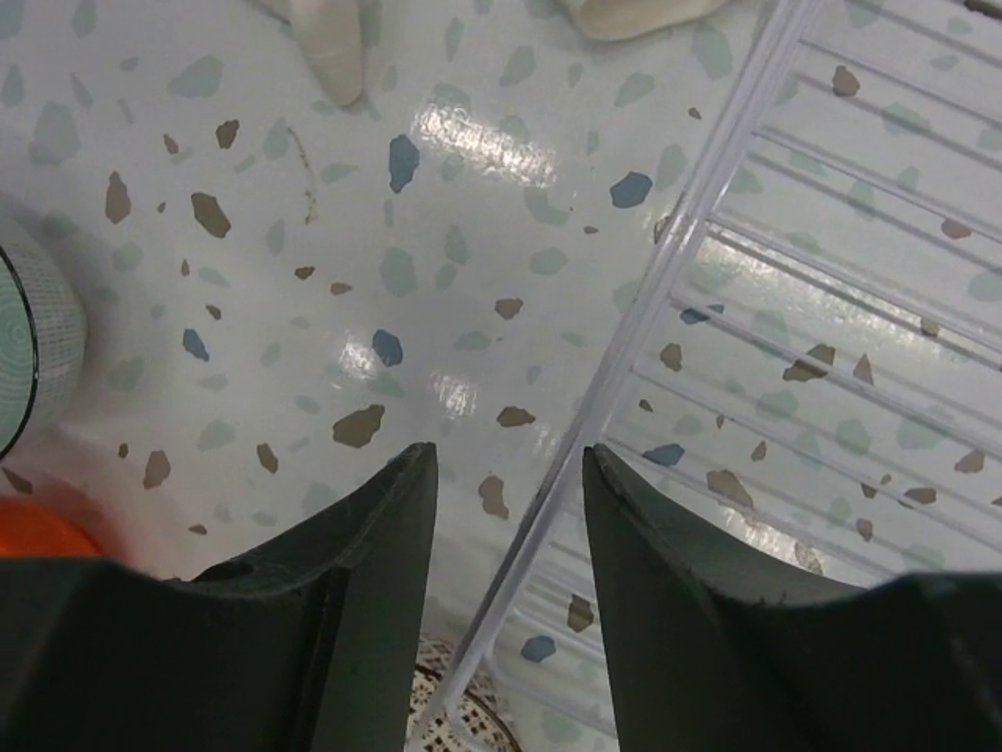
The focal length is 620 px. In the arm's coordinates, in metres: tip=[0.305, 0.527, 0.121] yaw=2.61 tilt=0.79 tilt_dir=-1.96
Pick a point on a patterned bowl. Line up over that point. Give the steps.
Patterned bowl: pixel (43, 321)
Spot straight below the gripper: (547, 404)
Offset right in the image ~ -0.173 m
Offset up in the image ~ 0.034 m
Image right, in the arm's axes = (cos(yaw), sin(yaw)) = (cos(2.61), sin(2.61)) = (-0.862, 0.507)
Image up, in the arm's axes = (-sin(yaw), cos(yaw)) = (-0.507, -0.862)
Move = offset right * image right + offset up * image up = -0.173 * (-0.862, 0.507) + 0.034 * (-0.507, -0.862) = (0.132, -0.117) m
Target = tip + move = (0.305, 0.527) + (0.132, -0.117) = (0.437, 0.410) m
Length of the move = sqrt(0.132**2 + (-0.117)**2) = 0.176 m
Lined up before moving (within 0.02 m)? 0.176 >= 0.02, so no
